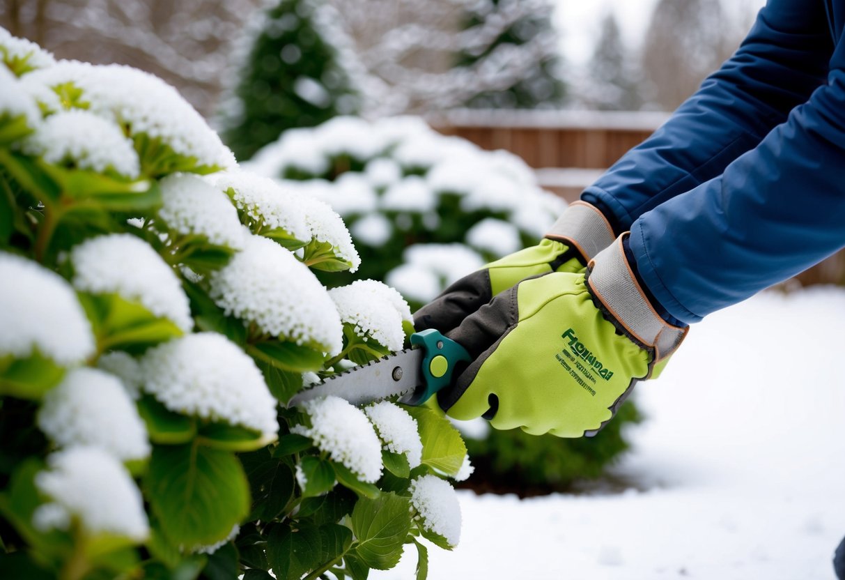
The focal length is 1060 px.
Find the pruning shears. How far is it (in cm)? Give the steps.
Pixel: (396, 374)
Endpoints: (288, 404), (467, 353)
Apparent size = √((467 - 288)² + (404 - 353)²) = 186 px
Actual size ≈ 14.3 cm
Distance from the camera = focal length · actual size / apparent size = 1060 · 14.3 / 186 = 81.5 cm
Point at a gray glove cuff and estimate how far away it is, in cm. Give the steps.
Pixel: (630, 302)
Endpoints: (596, 256), (671, 354)
Apparent size = √((671 - 596)² + (354 - 256)²) = 123 px
Actual size ≈ 9.8 cm
Distance from the camera = focal length · actual size / apparent size = 1060 · 9.8 / 123 = 84.5 cm
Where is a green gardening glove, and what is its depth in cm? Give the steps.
Pixel: (559, 350)
Endpoints: (441, 405), (653, 309)
Apparent size = √((653 - 441)² + (405 - 309)²) = 233 px
Actual size ≈ 18.7 cm
Distance from the camera = focal length · actual size / apparent size = 1060 · 18.7 / 233 = 85.1 cm
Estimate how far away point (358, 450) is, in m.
0.681
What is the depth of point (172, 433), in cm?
59.8
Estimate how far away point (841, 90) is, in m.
0.752
